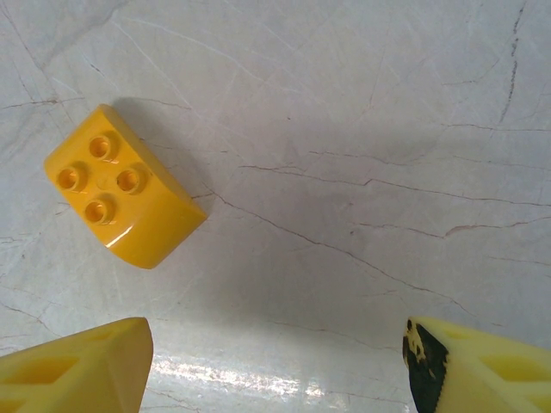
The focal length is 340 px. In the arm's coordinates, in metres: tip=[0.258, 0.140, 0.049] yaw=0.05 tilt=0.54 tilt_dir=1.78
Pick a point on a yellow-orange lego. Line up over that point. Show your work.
Yellow-orange lego: at (133, 204)
Where the gripper would land: (286, 305)
Error right in the picture ≈ -0.052 m
Error up in the picture ≈ 0.039 m
Picture right, in the arm's axes = (cos(yaw), sin(yaw)) = (cos(0.05), sin(0.05)) = (0.999, 0.050)
Picture up, in the arm's axes = (-sin(yaw), cos(yaw)) = (-0.050, 0.999)
Move = error right × picture right + error up × picture up = -0.052 × (0.999, 0.050) + 0.039 × (-0.050, 0.999) = (-0.054, 0.036) m
New position = tip + move = (0.258, 0.140) + (-0.054, 0.036) = (0.204, 0.176) m
Distance to move = √((-0.054)² + 0.036²) = 0.065 m
Lined up before moving (within 0.02 m)? 0.065 ≥ 0.02, so no
